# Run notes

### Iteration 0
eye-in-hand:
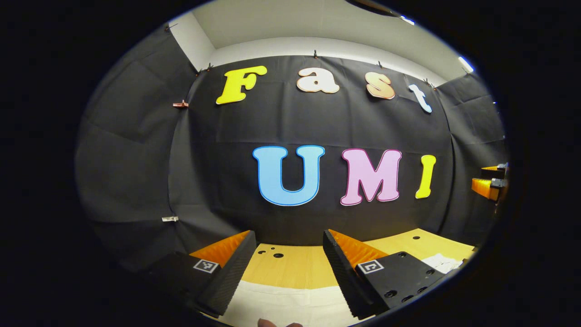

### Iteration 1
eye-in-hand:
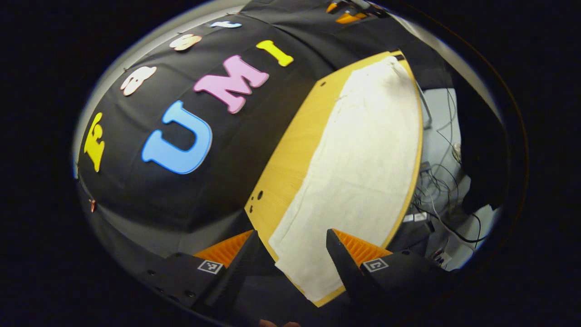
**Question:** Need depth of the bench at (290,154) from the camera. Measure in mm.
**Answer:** about 697 mm

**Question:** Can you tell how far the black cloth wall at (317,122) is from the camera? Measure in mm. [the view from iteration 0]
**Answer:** about 672 mm

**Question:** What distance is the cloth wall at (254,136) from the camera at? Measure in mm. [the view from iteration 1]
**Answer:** about 764 mm

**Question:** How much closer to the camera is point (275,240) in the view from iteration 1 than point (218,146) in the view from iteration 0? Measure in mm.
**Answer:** 281 mm

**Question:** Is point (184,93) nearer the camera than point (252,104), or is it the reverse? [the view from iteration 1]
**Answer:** point (184,93)

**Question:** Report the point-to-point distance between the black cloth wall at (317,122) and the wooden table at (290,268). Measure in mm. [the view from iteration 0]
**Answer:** about 805 mm

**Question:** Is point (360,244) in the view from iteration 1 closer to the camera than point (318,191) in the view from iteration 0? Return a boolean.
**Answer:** true

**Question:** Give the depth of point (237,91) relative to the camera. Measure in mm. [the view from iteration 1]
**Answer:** about 639 mm

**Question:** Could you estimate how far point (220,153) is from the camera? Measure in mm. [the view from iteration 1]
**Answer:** about 660 mm

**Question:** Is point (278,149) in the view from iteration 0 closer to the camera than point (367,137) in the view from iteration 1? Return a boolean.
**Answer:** false

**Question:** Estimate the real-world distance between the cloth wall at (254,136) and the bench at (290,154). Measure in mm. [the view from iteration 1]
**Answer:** about 243 mm

